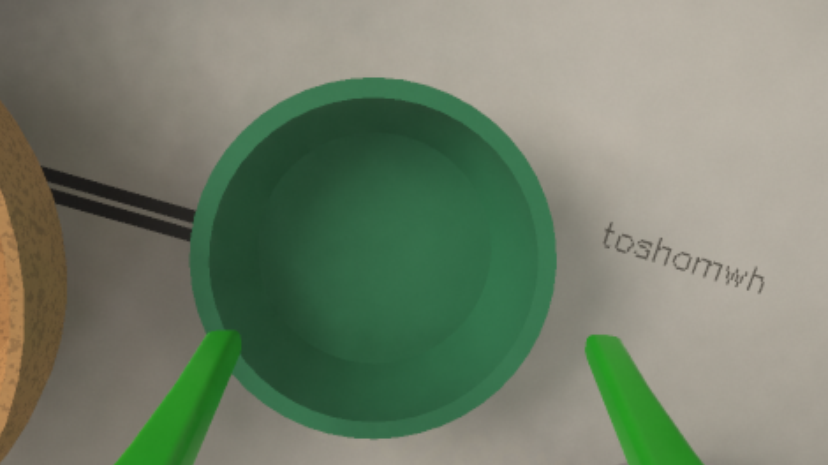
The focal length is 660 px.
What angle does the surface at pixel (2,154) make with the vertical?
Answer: 3°.
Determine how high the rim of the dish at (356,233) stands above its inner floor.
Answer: 0.9 inches.
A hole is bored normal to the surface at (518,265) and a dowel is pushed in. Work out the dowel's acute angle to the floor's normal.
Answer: 75°.
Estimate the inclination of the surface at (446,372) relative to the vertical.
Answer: 17°.
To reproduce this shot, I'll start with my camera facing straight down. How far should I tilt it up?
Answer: 7°.
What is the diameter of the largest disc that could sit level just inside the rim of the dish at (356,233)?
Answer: 2.8 inches.
